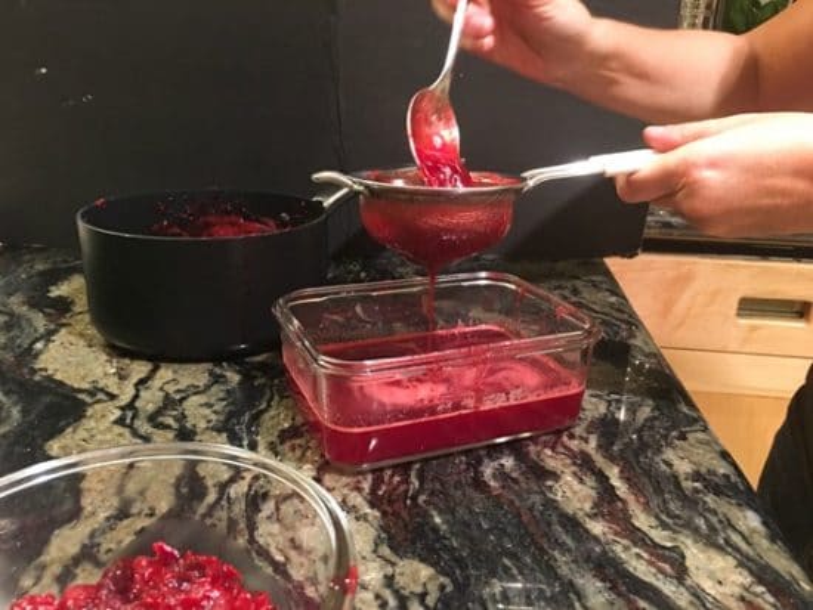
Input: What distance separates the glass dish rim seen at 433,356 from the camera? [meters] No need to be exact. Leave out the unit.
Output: 0.78
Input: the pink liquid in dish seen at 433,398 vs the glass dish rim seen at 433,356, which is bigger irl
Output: glass dish rim
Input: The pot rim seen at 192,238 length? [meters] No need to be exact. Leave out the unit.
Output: 0.20
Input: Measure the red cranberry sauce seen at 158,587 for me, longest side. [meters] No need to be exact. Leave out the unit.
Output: 0.14
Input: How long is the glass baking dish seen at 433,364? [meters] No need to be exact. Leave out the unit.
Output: 0.21
